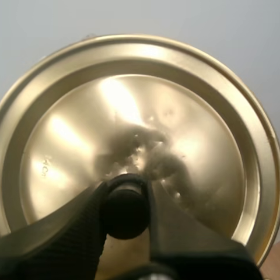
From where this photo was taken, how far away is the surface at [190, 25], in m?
0.327m.
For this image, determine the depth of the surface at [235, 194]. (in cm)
13.3cm.
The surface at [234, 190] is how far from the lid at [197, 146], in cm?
3.5cm.
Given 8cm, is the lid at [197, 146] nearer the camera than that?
Nope.
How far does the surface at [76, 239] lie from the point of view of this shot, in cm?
8.2cm.
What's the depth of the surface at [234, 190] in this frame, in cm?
13.3cm.
